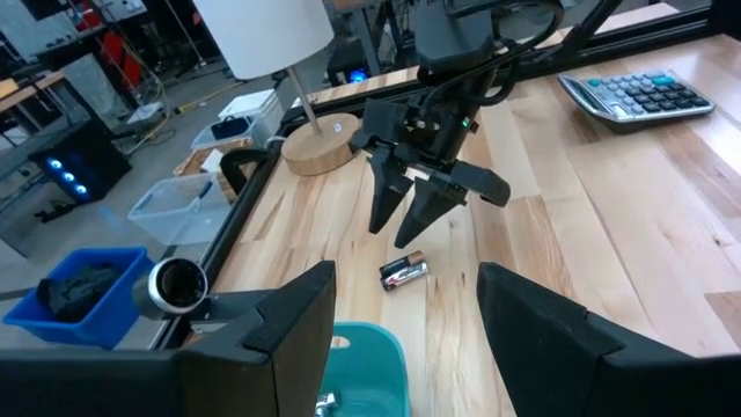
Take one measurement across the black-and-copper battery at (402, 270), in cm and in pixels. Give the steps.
Actual size ≈ 4.9 cm
Edges: (380, 280), (425, 261)
Size in the image = √((425 − 380)² + (280 − 261)²) = 49 px
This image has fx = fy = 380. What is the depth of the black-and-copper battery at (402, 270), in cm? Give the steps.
Distance from the camera = focal length × actual size / size in the image = 380 × 4.9 / 49 = 38.0 cm
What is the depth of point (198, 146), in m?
2.629
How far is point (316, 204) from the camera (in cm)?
53.9
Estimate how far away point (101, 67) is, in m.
3.957
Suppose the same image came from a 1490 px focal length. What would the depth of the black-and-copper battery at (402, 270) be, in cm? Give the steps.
Distance from the camera = focal length × actual size / size in the image = 1490 × 4.9 / 49 = 149.0 cm
